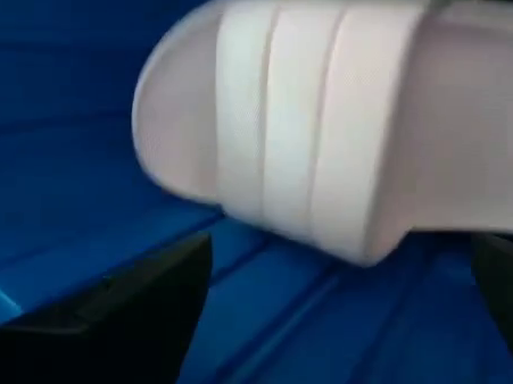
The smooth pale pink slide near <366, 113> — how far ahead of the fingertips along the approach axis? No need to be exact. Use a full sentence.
Along the gripper's pointing direction, the smooth pale pink slide near <366, 113> lies ahead of the fingertips by 3 cm.

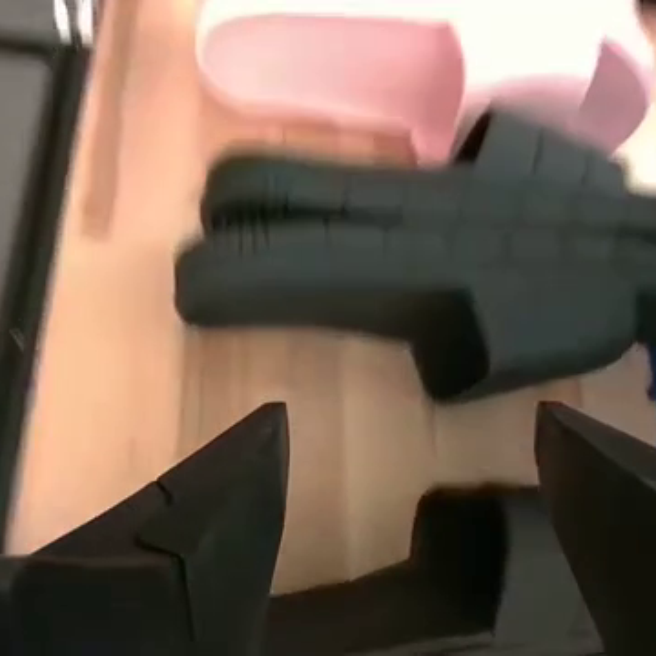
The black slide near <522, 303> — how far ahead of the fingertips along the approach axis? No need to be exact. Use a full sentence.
Along the gripper's pointing direction, the black slide near <522, 303> lies ahead of the fingertips by 13 cm.

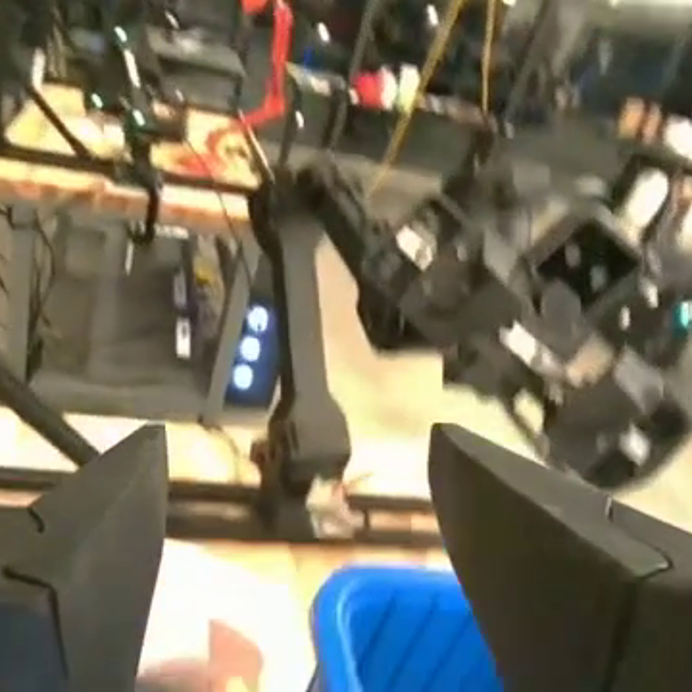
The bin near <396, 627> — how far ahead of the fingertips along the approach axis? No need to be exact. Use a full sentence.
Along the gripper's pointing direction, the bin near <396, 627> lies ahead of the fingertips by 25 cm.

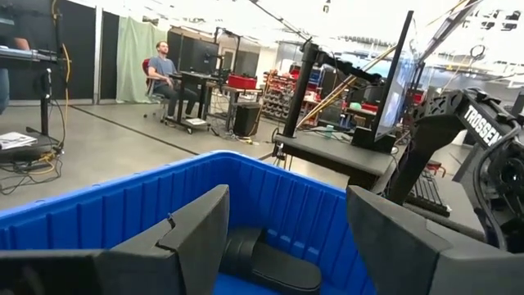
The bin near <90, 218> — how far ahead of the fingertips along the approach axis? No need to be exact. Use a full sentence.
Along the gripper's pointing direction, the bin near <90, 218> lies ahead of the fingertips by 18 cm.

